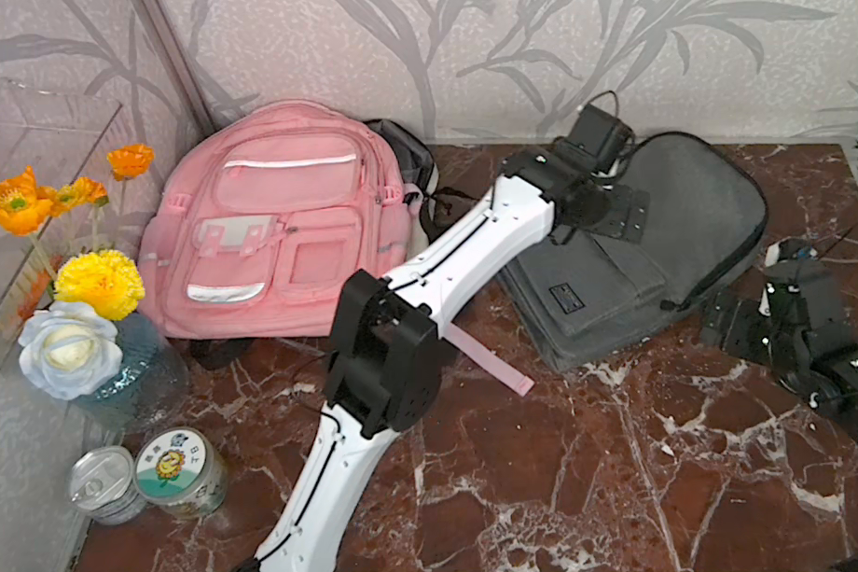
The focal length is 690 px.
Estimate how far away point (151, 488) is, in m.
0.777
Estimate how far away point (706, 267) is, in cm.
97.5
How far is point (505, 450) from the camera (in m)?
0.887
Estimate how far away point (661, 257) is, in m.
1.026
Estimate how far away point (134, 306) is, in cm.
69.2
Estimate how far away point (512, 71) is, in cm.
116.7
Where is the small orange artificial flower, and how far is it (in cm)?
(131, 160), 75.1 cm
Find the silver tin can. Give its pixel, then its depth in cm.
(103, 480), 80.9 cm
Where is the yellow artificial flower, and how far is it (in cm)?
(108, 280), 68.3 cm
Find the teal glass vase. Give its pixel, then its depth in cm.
(153, 372), 85.9 cm
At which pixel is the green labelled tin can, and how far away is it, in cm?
(181, 469), 78.6 cm
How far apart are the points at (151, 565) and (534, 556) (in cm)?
44.8
